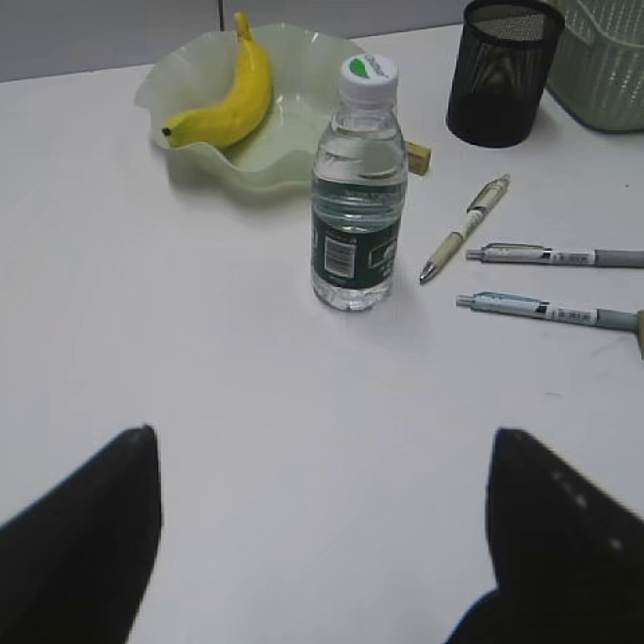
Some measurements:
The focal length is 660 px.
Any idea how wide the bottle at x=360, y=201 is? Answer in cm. 5.7
